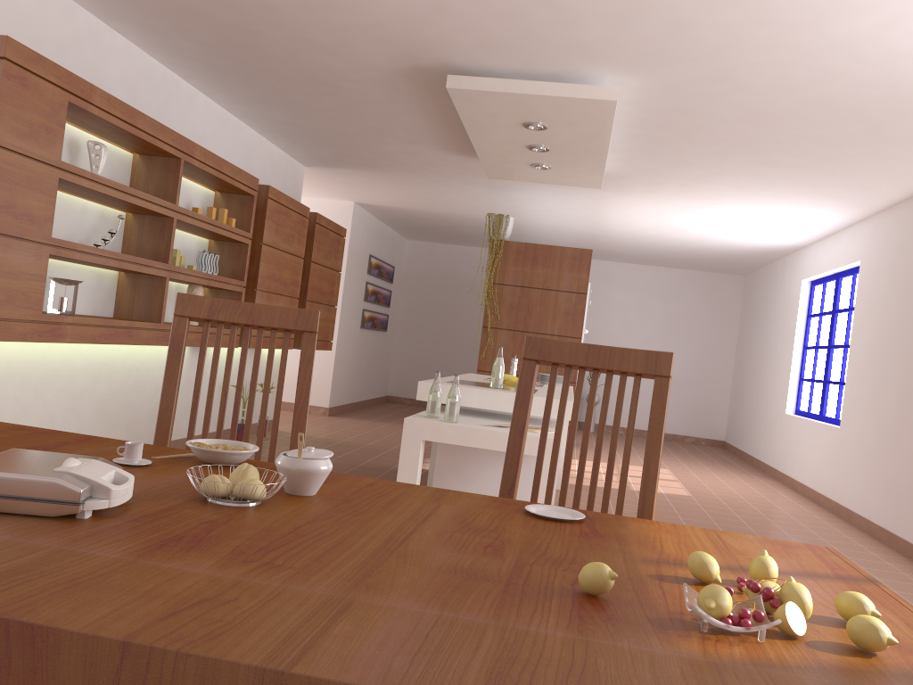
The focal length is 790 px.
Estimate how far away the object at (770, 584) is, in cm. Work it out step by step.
Endpoints: (758, 581), (780, 587)
Physical span ≈ 2.8 cm
Span in pixels = √((780 − 758)² + (587 − 581)²) = 23 px
Distance from the camera = focal length × physical span ÷ span in pixels = 790 × 2.8 ÷ 23 = 96.2 cm
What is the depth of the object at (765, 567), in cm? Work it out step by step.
Endpoints: (764, 549), (764, 580)
Physical span ≈ 4.2 cm
Span in pixels = 580 − 549 = 31 px
Distance from the camera = focal length × physical span ÷ span in pixels = 790 × 4.2 ÷ 31 = 107.0 cm
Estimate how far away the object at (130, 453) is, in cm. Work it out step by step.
Endpoints: (113, 459), (151, 461)
Physical span ≈ 6.9 cm
Span in pixels = √((151 − 113)² + (461 − 459)²) = 38 px
Distance from the camera = focal length × physical span ÷ span in pixels = 790 × 6.9 ÷ 38 = 143.4 cm
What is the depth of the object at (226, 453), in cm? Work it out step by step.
Endpoints: (186, 445), (258, 448)
Physical span ≈ 13.9 cm
Span in pixels = √((258 − 186)² + (448 − 445)²) = 72 px
Distance from the camera = focal length × physical span ÷ span in pixels = 790 × 13.9 ÷ 72 = 152.5 cm
